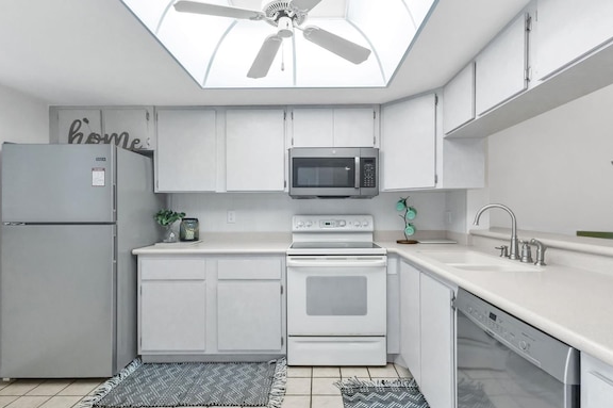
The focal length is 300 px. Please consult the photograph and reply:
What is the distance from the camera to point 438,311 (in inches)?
59.7

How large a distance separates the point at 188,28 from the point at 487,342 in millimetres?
2315

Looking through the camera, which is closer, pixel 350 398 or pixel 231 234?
pixel 350 398

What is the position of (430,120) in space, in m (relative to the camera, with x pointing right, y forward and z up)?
(0.98, 2.34, 0.65)

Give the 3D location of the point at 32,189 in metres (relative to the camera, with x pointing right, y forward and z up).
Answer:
(-1.89, 2.10, 0.10)

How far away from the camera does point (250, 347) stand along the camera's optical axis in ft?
7.58

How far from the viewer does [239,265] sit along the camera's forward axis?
2340 mm

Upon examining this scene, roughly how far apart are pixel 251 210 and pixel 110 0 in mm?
1863

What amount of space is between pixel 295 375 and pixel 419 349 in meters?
0.92

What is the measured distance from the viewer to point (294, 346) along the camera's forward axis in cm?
225

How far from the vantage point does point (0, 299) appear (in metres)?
2.19

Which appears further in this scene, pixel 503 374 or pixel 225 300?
pixel 225 300

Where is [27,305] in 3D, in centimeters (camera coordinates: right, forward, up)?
(-195, 211, -71)

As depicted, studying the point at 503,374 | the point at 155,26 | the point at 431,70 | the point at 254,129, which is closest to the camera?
the point at 503,374

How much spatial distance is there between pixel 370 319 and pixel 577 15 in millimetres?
2001

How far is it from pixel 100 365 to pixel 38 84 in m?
2.09

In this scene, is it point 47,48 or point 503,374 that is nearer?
point 503,374

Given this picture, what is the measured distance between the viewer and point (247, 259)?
7.69ft

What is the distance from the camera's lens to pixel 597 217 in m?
2.96

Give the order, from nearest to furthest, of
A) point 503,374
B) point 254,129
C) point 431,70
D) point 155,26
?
point 503,374 < point 155,26 < point 431,70 < point 254,129

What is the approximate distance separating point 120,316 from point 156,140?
58.2 inches

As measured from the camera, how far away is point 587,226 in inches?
117

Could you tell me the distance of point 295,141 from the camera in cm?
264
